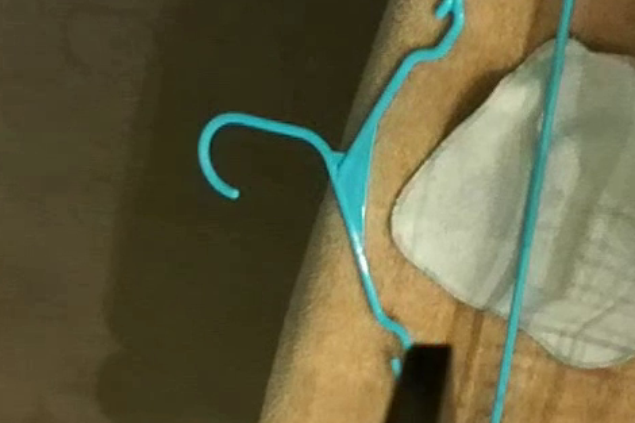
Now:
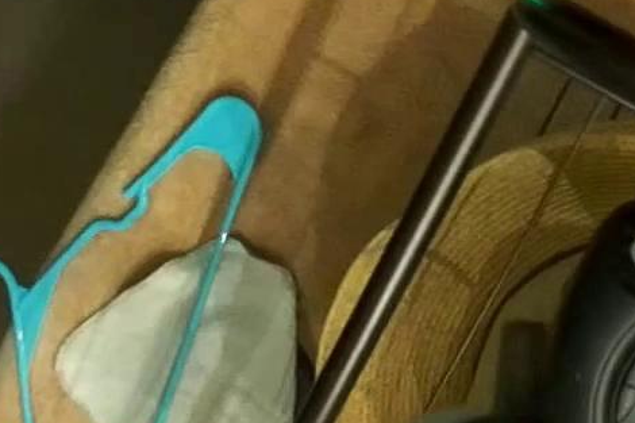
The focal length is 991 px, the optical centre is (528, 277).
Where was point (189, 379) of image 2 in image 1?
[547, 210]
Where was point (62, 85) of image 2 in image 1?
out of view
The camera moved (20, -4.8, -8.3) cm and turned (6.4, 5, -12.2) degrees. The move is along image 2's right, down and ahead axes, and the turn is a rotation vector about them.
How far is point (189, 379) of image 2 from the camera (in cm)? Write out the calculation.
Same point in image 1: (547, 210)
Lens distortion: small
Corrected for the turn = (547, 210) rotated by (-6.4, -5, 12.2) degrees = (463, 316)
Disparity in x = 463 - 189 = 274 px
Pixels from centre = 463 - 528 = -65 px
Depth = (focal length * move right - pixels from centre * move ahead) / disparity = (991 * 20 - (-65) * (-8.3)) / 274 = (19820 - 539.5) / 274 = 19280.5 / 274 = 70.4 cm
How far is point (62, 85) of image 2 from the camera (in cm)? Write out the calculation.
Same point in image 1: out of view, so can't triangulate
Estimated depth: about 145.4 cm
